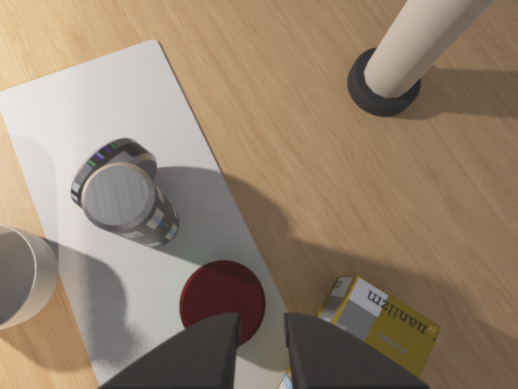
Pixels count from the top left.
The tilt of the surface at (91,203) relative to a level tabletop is 0 degrees.
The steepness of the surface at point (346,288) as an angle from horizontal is 90 degrees.
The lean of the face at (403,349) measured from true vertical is 90 degrees.
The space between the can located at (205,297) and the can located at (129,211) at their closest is 45 mm.
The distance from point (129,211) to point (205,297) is 128 mm.
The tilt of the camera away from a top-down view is 15 degrees.
